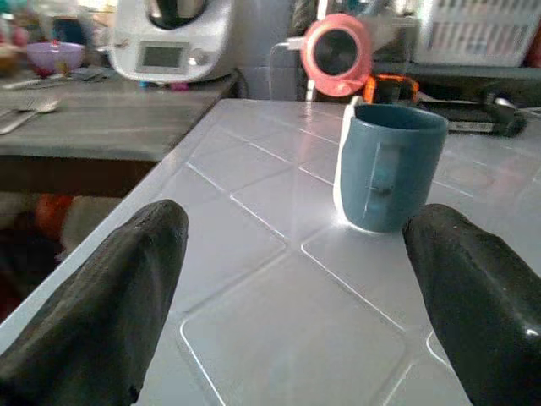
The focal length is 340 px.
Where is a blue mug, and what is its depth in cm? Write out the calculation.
Location: (390, 166)
Opposite edges: (337, 161), (434, 175)
Size in the image = sqrt((434 - 337)^2 + (175 - 161)^2) = 98 px
Actual size ≈ 7.2 cm
Depth = focal length * actual size / size in the image = 340 * 7.2 / 98 = 25.0 cm
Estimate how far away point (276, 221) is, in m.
0.297
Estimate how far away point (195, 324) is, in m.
0.195
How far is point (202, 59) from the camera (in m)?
0.772
